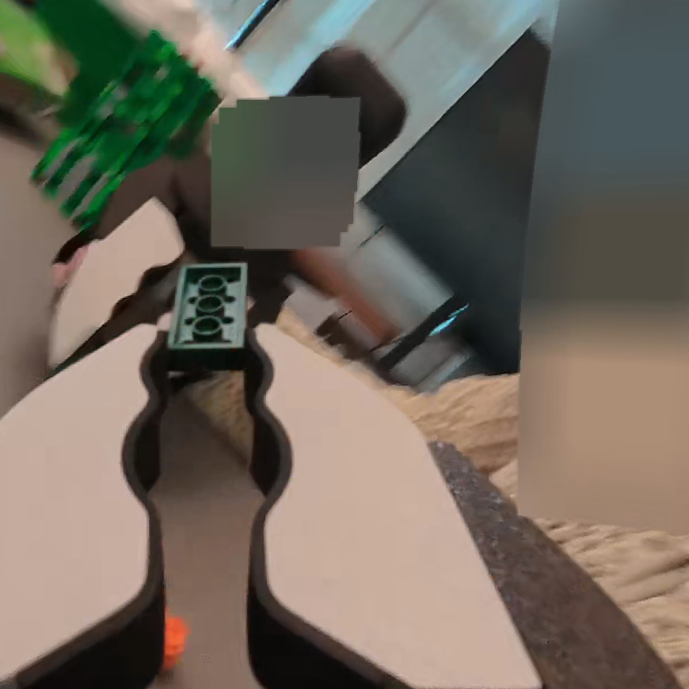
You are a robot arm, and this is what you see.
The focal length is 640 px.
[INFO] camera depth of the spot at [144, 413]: 9.4 cm
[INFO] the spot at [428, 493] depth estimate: 9.0 cm
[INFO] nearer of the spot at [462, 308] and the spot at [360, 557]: the spot at [360, 557]
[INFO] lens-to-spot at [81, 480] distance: 8.0 cm
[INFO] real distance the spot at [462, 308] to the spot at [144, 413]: 299.5 cm
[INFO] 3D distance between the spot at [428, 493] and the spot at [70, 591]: 4.8 cm
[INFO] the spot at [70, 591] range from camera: 6.5 cm
